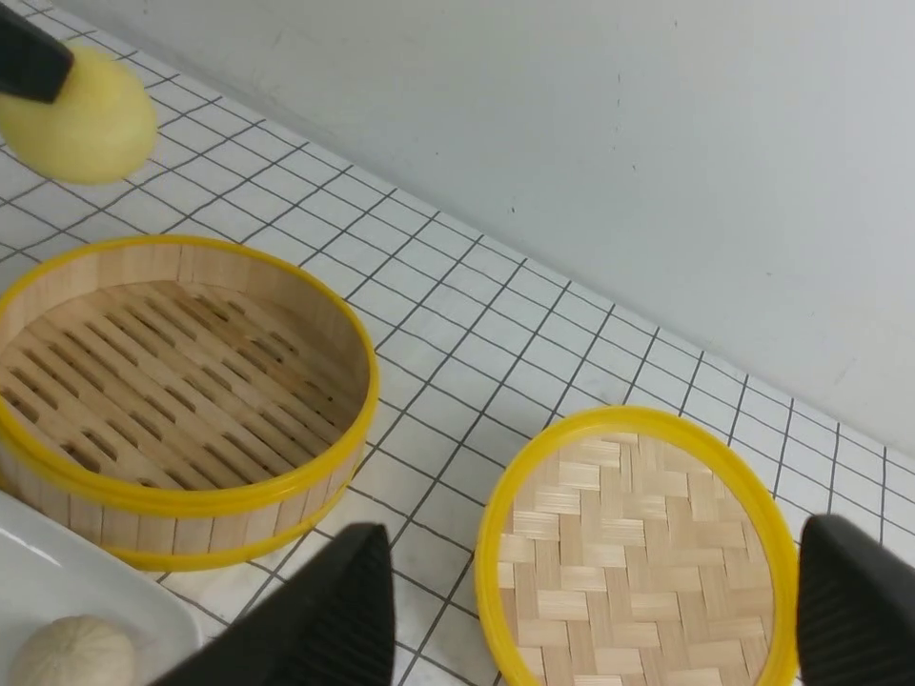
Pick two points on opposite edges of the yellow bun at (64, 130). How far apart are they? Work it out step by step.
Real size: about 5.7 cm
Edge pixels: (20, 158), (142, 84)
Apparent size = sqrt((142 - 20)^2 + (158 - 84)^2) = 143 px
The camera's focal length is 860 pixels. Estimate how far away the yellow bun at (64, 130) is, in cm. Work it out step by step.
Depth = focal length * real size / apparent size = 860 * 5.7 / 143 = 34.3 cm
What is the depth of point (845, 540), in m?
0.10
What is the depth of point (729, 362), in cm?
83.6
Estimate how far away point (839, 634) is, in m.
0.10
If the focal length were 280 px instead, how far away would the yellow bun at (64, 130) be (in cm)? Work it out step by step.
Depth = focal length * real size / apparent size = 280 * 5.7 / 143 = 11.2 cm
